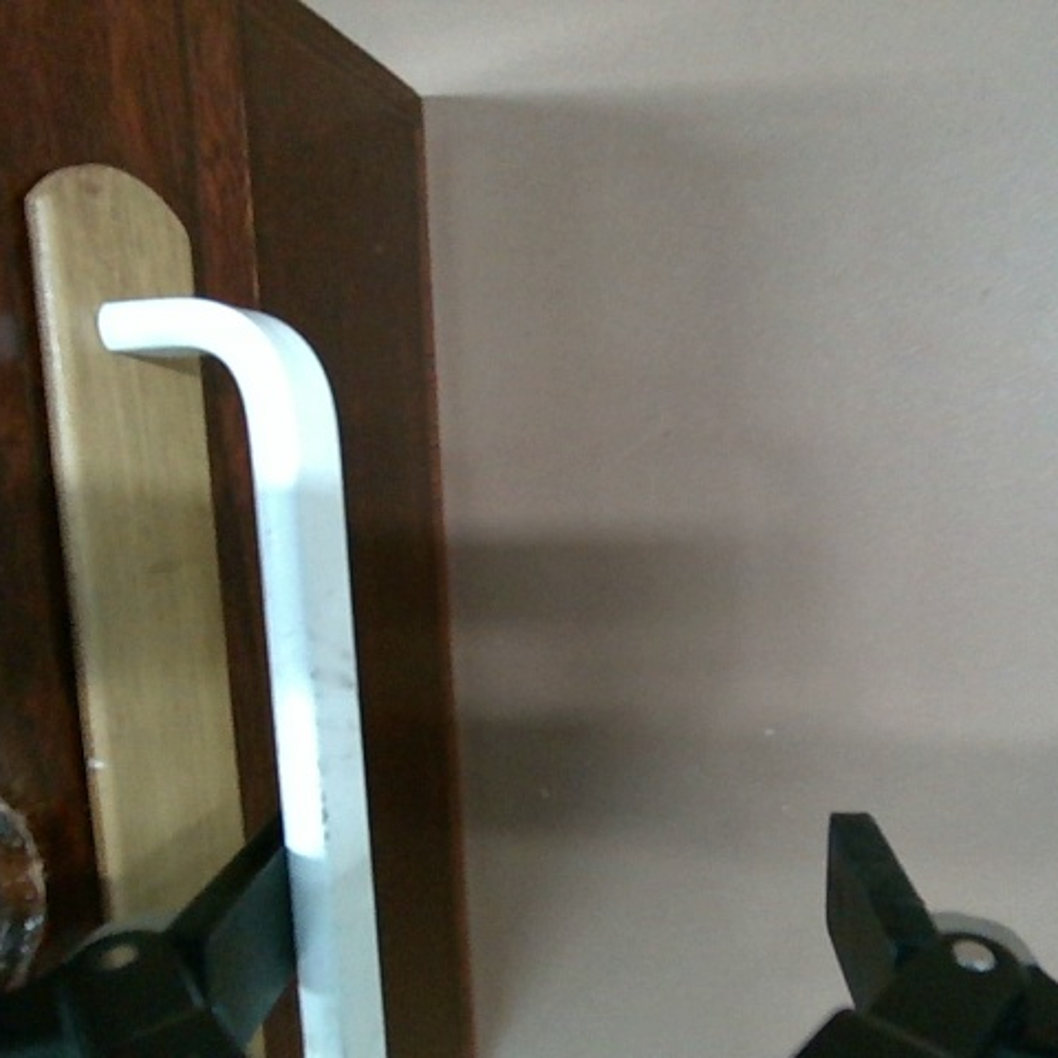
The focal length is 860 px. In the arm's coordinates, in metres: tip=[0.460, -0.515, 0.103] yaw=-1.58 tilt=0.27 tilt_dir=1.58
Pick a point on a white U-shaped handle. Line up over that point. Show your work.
White U-shaped handle: pixel (278, 373)
Going straight down, the gripper lands at: (692, 699)
Gap right in the image ≈ -0.031 m
Gap up in the image ≈ 0.091 m
Image right, in the arm's axes = (cos(yaw), sin(yaw)) = (cos(-1.58), sin(-1.58)) = (-0.009, -1.000)
Image up, in the arm's axes = (-sin(yaw), cos(yaw)) = (1.000, -0.009)
Move = gap right · image right + gap up · image up = -0.031 · (-0.009, -1.000) + 0.091 · (1.000, -0.009) = (0.091, 0.030) m
Goal = tip + move = (0.460, -0.515) + (0.091, 0.030) = (0.551, -0.485) m
Distance to move = √(0.091² + 0.030²) = 0.096 m
Already lined up (within 0.02 m)? 0.096 ≥ 0.02, so no
